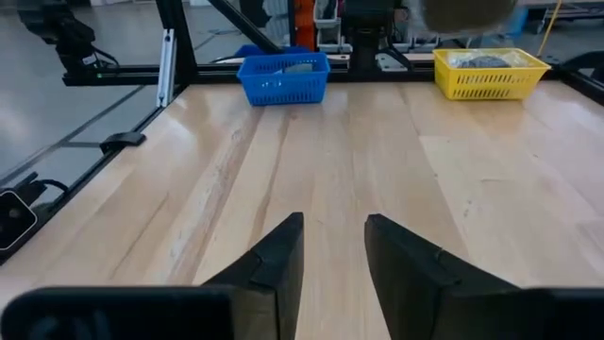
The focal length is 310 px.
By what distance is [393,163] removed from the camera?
381 mm

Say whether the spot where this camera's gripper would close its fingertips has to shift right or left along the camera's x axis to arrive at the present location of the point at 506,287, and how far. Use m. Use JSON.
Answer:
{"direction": "right", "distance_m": 0.028}

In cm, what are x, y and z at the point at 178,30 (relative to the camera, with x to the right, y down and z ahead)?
(-23.4, -26.8, 57.7)

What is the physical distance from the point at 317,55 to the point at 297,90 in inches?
3.55

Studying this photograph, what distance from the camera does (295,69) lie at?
567 mm

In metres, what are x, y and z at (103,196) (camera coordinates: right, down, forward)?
(-0.229, 0.027, 0.351)

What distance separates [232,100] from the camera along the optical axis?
564 millimetres

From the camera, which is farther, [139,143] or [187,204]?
[139,143]

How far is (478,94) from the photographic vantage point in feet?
1.670

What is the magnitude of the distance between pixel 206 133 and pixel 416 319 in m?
0.442

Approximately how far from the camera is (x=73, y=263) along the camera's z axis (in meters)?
0.276

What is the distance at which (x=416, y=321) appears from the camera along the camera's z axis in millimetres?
69

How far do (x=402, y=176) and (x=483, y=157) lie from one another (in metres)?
0.115

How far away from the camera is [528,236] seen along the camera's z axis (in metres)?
0.281

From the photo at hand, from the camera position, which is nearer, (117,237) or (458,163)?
(117,237)

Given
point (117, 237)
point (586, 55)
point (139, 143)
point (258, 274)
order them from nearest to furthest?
point (258, 274)
point (117, 237)
point (139, 143)
point (586, 55)

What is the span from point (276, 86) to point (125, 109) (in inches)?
11.51

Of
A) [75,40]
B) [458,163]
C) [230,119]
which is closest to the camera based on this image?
[458,163]

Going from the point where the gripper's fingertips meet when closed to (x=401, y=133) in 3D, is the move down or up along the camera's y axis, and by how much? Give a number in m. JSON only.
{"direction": "up", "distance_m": 0.075}

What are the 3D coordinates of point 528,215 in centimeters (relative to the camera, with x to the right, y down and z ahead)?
(22.2, 4.2, 30.2)

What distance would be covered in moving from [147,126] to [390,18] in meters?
0.447

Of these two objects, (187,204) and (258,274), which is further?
(187,204)

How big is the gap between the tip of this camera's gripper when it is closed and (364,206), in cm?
22.1

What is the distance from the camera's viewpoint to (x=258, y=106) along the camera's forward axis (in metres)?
0.539

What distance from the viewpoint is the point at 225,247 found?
0.285 metres

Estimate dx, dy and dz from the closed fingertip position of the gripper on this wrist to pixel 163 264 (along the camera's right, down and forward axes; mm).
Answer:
(-134, 62, 162)

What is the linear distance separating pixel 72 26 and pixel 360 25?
546mm
